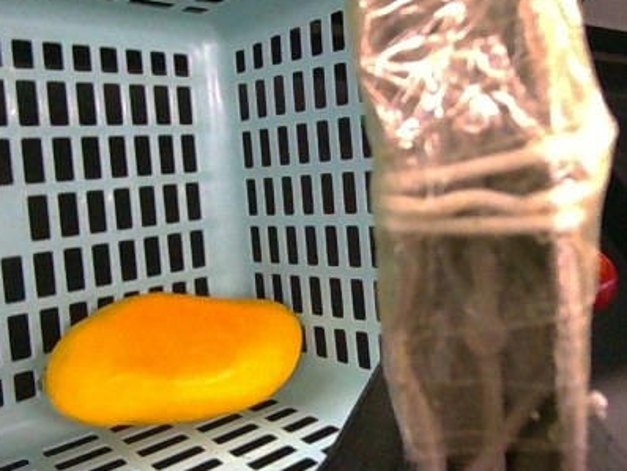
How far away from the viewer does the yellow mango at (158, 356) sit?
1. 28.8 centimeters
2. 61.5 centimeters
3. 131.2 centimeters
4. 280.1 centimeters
1
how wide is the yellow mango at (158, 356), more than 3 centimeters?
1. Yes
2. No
1
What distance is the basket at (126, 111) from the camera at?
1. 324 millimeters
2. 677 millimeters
1
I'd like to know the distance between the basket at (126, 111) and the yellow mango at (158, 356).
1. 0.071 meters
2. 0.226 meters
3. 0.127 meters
3
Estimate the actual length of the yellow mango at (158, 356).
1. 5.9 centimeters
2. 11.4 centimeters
2
